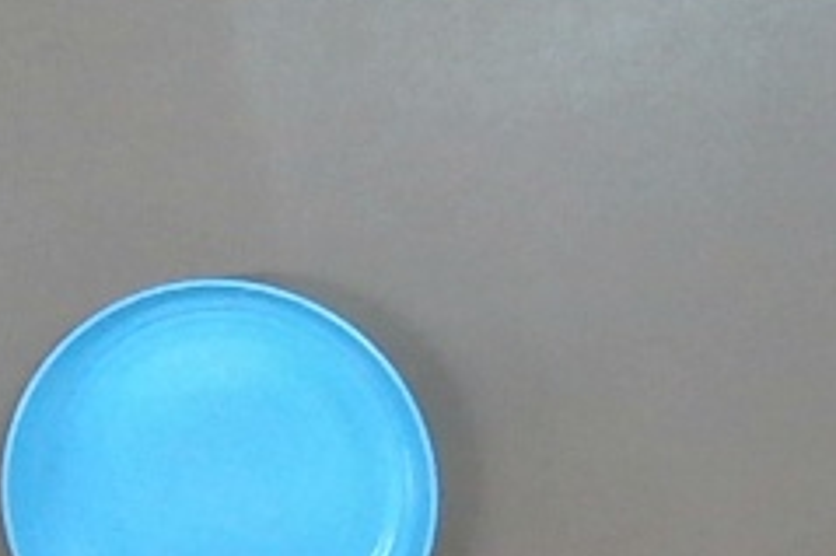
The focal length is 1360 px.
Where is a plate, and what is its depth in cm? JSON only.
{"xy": [218, 456], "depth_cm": 62.9}
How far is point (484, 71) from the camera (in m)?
0.604
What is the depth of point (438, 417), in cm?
63.0
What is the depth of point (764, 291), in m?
0.618
